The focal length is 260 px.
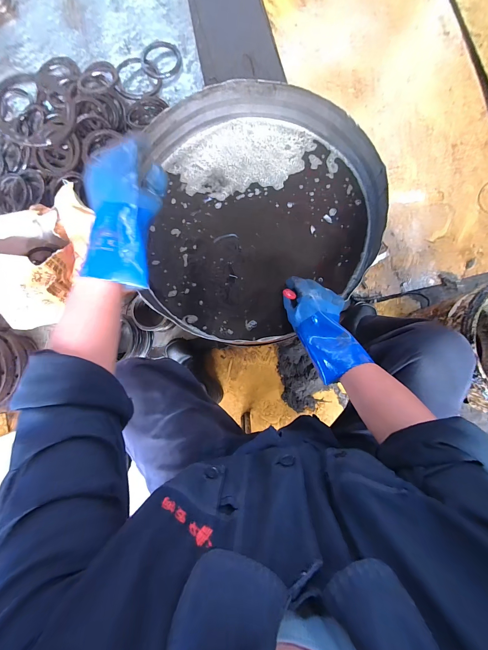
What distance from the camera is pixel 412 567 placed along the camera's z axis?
0.182 metres

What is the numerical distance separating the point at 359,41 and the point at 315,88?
8.78 inches

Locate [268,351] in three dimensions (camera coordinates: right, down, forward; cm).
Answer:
(8.2, 8.9, 87.7)

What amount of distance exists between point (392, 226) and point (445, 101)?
0.460 m

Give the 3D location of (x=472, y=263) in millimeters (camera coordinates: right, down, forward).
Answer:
(729, -196, 834)

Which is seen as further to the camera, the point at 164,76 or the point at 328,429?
the point at 164,76

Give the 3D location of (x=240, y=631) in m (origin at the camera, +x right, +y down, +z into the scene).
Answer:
(-0.002, 0.173, 0.147)

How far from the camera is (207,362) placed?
0.875 m

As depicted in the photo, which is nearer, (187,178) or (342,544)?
(342,544)

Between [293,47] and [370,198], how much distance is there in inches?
31.29

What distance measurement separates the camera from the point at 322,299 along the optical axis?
475mm

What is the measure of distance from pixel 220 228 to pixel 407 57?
38.60 inches

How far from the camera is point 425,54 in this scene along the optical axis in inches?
35.40

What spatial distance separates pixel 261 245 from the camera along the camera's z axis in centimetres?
60.8

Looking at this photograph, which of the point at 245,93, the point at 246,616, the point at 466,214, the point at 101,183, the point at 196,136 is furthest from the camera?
the point at 466,214

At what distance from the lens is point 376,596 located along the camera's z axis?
0.538 feet

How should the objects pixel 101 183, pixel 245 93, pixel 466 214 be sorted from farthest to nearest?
pixel 466 214 → pixel 245 93 → pixel 101 183

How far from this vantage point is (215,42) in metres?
0.922

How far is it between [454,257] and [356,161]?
1.716 ft

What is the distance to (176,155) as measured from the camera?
63.2 centimetres

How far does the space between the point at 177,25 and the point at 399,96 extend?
822mm

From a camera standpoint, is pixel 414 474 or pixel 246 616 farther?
pixel 414 474

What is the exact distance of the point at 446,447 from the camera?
270 millimetres
